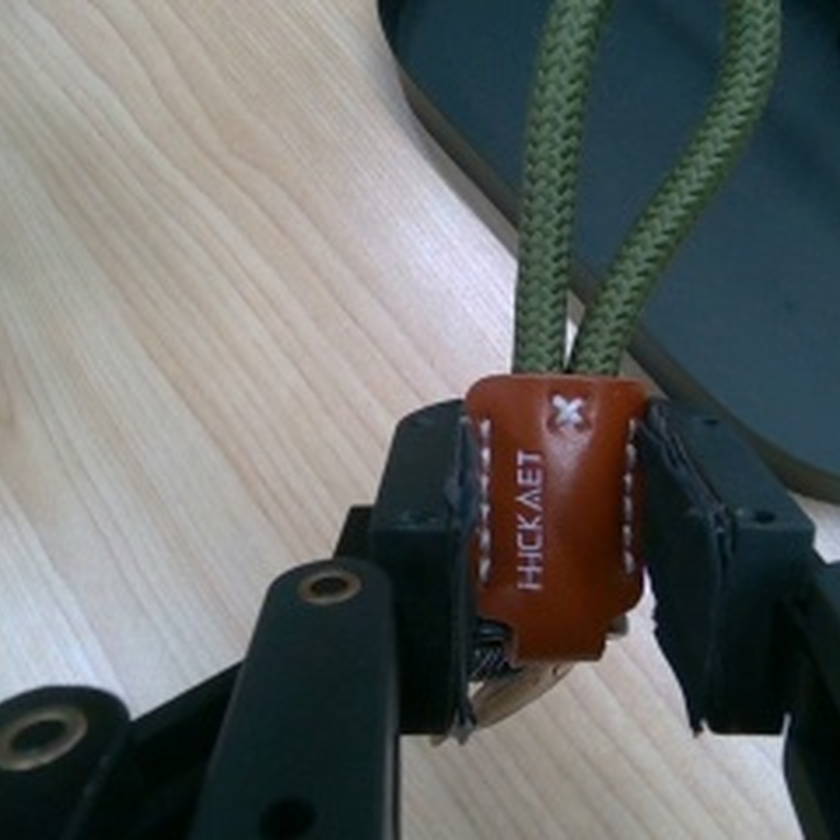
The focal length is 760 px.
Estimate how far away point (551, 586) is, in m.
0.10
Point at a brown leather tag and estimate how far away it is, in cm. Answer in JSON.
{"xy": [551, 554], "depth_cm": 9.6}
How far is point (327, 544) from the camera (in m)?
0.24
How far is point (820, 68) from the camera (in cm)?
27.4
